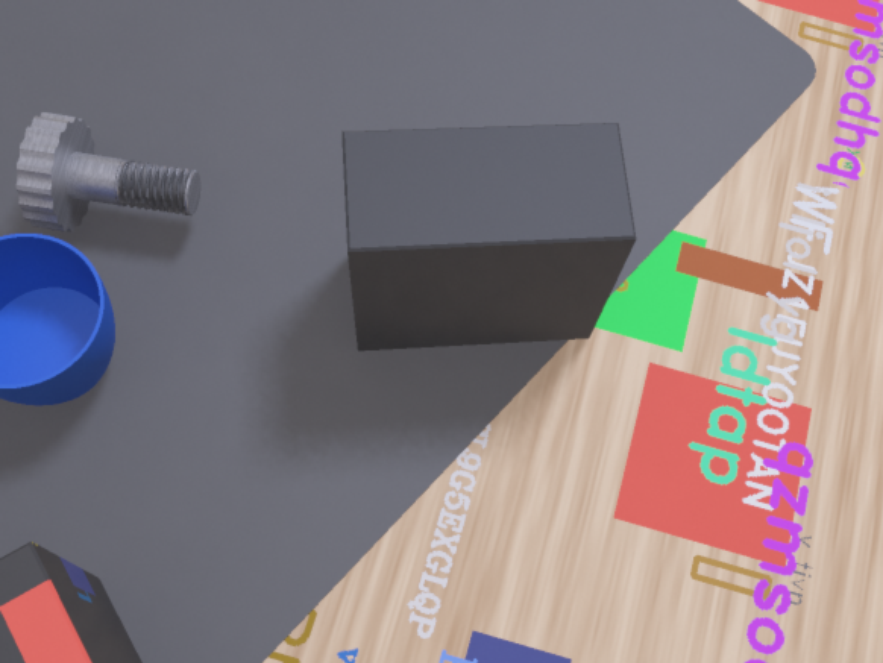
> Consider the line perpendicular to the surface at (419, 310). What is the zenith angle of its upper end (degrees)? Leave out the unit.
90
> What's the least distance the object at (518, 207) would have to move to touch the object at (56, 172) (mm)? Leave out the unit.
54
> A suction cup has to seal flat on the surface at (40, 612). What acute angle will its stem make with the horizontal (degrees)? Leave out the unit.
90
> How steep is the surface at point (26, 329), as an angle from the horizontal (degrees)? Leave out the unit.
0
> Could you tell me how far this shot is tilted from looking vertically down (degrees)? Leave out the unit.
22
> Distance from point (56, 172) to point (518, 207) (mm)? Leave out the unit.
154
